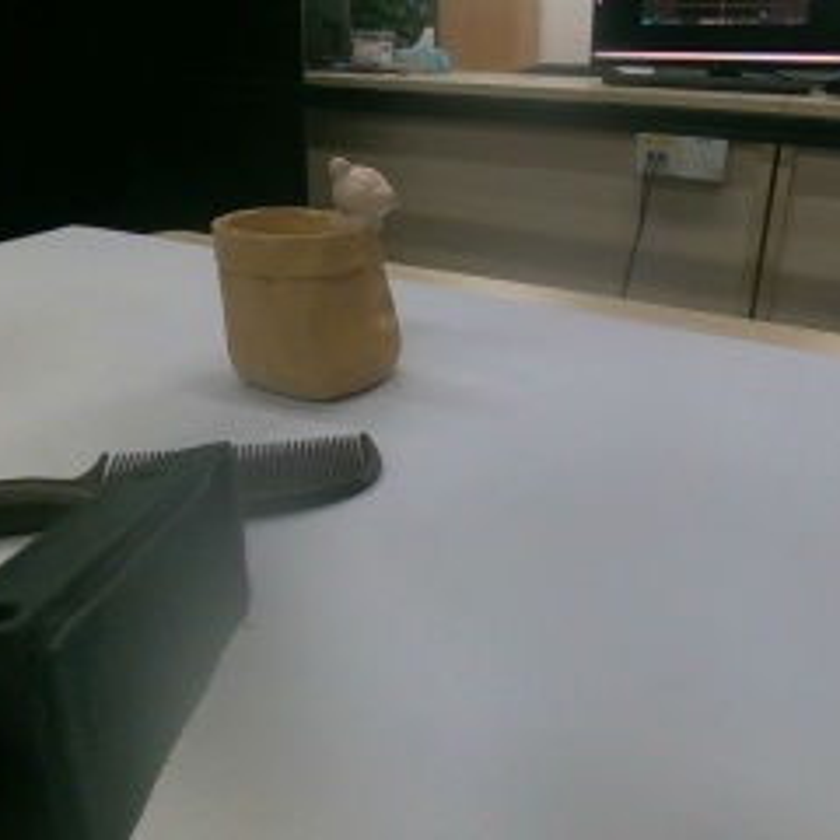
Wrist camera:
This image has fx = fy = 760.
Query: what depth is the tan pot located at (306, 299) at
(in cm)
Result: approximately 33.7 cm
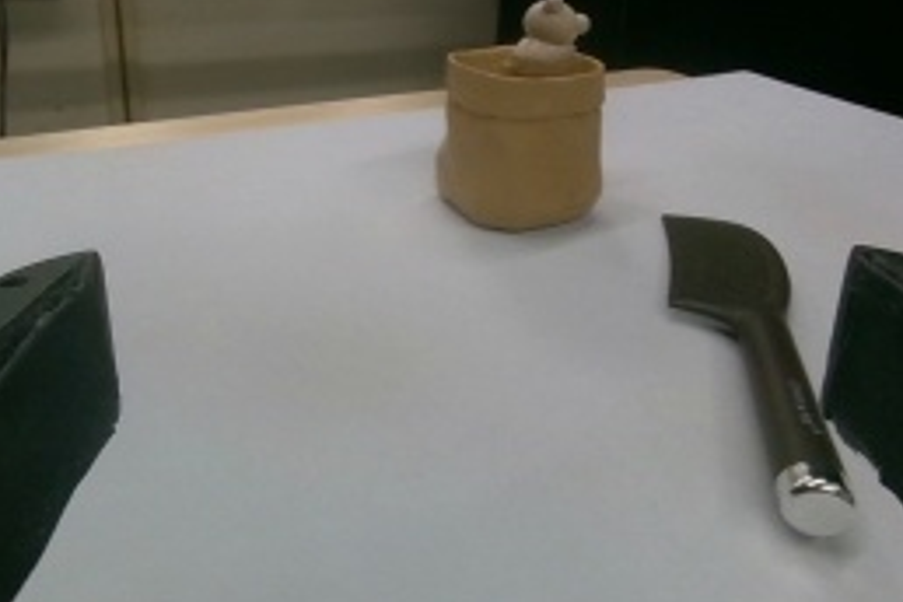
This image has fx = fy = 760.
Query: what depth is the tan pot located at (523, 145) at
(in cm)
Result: approximately 35.3 cm
